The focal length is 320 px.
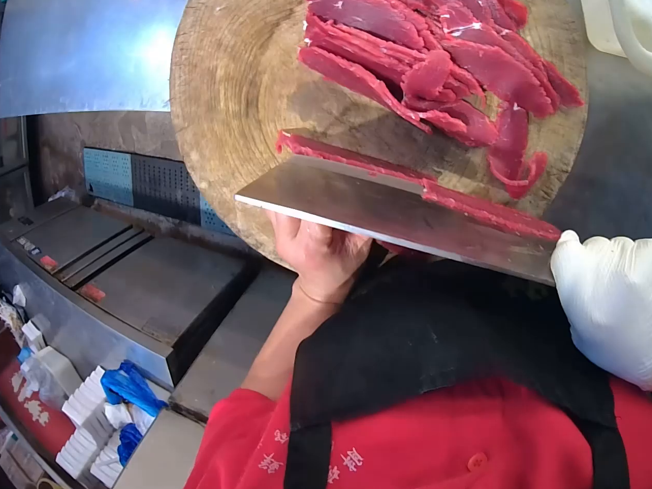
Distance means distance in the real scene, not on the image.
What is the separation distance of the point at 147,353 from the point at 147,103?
0.660 m

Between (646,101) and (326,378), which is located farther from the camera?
(646,101)

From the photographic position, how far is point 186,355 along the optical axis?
0.797 metres

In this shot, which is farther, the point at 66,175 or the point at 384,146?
the point at 66,175

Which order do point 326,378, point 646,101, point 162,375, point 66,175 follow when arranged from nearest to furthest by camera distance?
point 326,378 < point 646,101 < point 162,375 < point 66,175

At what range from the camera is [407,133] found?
253 millimetres

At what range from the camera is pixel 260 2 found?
228 mm

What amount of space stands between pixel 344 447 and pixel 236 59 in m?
0.321

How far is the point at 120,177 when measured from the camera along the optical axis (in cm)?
147.2

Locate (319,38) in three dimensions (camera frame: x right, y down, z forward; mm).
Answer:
(-9, -163, 215)

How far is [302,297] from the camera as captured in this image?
11.79 inches

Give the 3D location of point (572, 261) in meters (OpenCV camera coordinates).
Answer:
(0.130, 0.011, 0.131)

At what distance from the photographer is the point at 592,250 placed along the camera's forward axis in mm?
130

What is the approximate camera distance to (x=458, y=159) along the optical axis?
0.250 meters

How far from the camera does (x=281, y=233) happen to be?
24.3 cm

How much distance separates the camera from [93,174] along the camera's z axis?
1.507 meters

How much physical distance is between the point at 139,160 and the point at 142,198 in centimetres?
21.3

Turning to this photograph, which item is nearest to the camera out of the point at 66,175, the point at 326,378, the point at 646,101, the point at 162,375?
the point at 326,378

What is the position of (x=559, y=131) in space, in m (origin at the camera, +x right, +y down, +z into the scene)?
(0.201, -0.098, 0.208)

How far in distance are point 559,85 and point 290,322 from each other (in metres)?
0.330

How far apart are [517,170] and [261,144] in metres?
0.238

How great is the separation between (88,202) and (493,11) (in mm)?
2181
